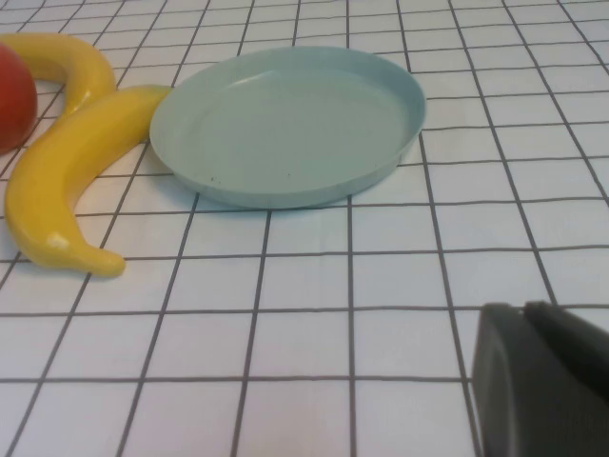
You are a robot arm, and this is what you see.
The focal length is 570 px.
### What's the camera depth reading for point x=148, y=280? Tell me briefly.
Maybe 0.310 meters.

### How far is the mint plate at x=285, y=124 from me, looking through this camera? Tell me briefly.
That's 0.410 meters.

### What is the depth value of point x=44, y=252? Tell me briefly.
Close to 0.304 meters.

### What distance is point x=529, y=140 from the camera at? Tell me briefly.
Point x=529, y=140 sits about 0.381 meters away.

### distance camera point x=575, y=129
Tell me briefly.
That's 0.386 meters.

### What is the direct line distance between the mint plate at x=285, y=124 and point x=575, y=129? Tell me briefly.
~0.195 meters

